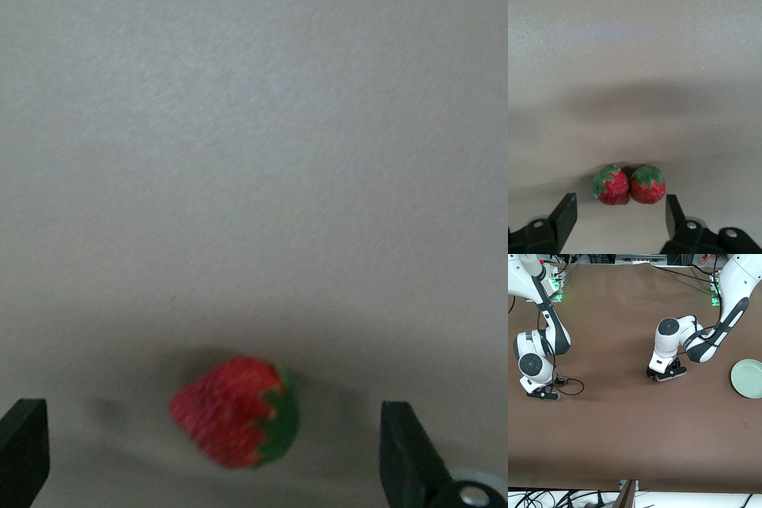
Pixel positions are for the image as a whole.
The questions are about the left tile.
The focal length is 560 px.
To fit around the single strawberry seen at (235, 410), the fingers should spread 3.3 cm.
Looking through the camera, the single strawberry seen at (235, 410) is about 15.9 cm away.
